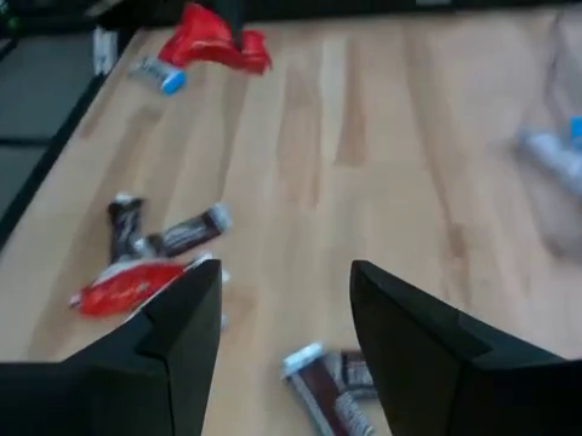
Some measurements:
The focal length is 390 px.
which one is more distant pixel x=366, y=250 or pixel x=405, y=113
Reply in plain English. That would be pixel x=405, y=113.
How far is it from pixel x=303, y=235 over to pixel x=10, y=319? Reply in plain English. That's roughly 9.2 inches.
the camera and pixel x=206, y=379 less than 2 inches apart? No.
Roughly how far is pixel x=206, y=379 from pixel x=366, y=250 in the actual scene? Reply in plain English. Roughly 9.3 inches in a straight line.
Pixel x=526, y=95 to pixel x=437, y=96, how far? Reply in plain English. Approximately 3.4 inches.
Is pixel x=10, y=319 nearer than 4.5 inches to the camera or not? No.
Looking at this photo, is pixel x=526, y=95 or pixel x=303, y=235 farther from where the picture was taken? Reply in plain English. It would be pixel x=526, y=95.
